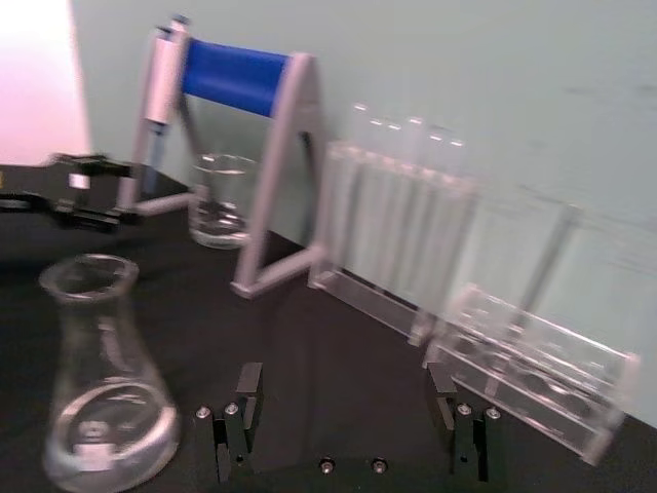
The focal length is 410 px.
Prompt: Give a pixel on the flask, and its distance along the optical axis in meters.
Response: (101, 382), 0.241m

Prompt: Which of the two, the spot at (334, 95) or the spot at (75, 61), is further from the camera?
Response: spot at (75, 61)

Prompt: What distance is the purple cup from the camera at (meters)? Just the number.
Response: can't see any purple cup

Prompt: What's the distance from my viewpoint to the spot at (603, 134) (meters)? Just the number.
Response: 0.339

